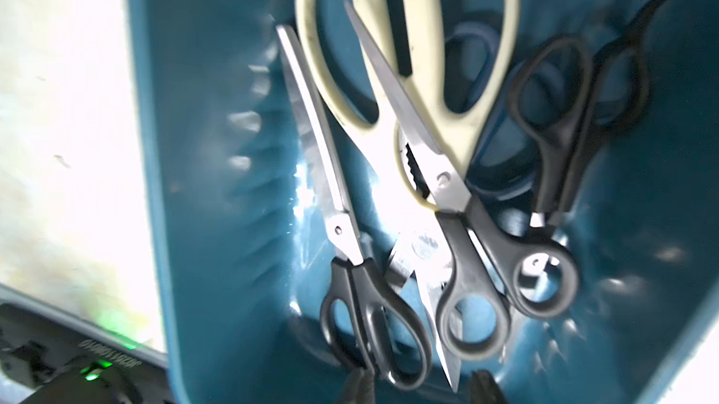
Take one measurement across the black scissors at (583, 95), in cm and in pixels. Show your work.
Actual size ≈ 4.5 cm
Edges: (532, 56), (628, 130)
Size in the image = √((628 - 532)² + (130 - 56)²) = 121 px
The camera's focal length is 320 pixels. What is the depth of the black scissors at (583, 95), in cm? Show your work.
Depth = focal length × actual size / size in the image = 320 × 4.5 / 121 = 11.9 cm
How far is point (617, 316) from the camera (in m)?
0.11
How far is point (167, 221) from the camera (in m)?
0.10
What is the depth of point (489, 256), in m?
0.13
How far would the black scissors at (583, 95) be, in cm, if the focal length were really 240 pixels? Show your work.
Depth = focal length × actual size / size in the image = 240 × 4.5 / 121 = 8.9 cm
